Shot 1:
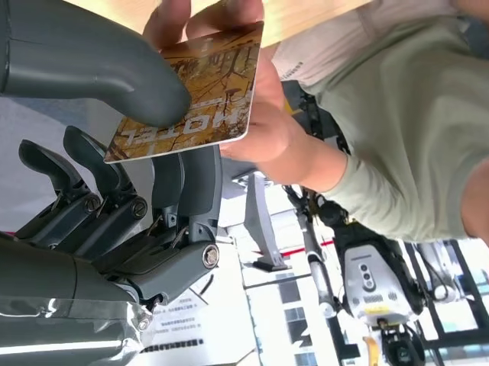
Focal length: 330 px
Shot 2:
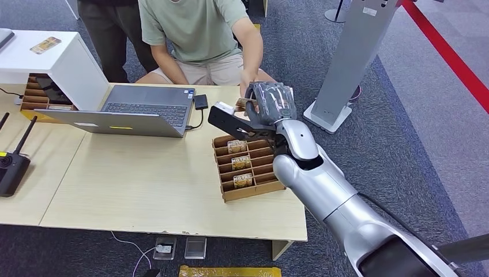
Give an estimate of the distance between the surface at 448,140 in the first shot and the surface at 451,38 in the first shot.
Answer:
approx. 202 mm
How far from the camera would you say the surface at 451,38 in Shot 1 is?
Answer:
approx. 615 mm
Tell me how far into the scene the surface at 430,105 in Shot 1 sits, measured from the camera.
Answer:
approx. 564 mm
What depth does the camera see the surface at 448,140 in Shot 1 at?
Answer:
approx. 552 mm
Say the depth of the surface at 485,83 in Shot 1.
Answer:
approx. 546 mm
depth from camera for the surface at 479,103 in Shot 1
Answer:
approx. 539 mm
